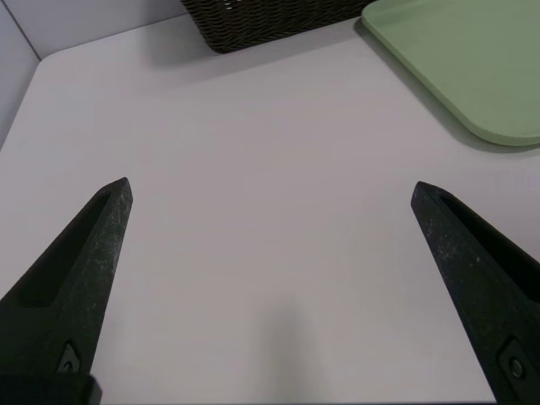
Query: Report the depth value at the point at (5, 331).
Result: roughly 64 mm
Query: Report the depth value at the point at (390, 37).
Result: roughly 405 mm
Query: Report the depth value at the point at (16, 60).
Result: roughly 493 mm
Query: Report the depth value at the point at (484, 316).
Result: roughly 91 mm
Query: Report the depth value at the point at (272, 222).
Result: roughly 271 mm
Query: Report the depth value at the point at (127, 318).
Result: roughly 238 mm
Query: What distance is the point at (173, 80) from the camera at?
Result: roughly 436 mm
